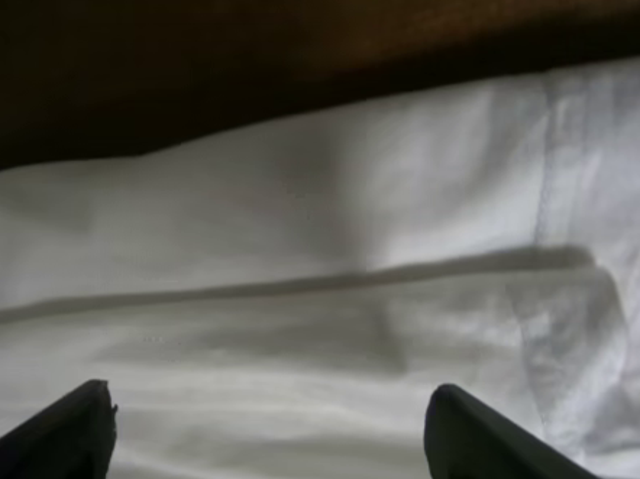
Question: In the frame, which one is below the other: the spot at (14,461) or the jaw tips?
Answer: the spot at (14,461)

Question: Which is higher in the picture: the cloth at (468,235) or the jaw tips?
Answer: the cloth at (468,235)

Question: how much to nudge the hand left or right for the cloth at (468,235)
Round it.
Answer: 0.05m right

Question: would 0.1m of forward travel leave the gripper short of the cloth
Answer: no

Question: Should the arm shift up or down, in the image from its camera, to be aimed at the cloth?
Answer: up

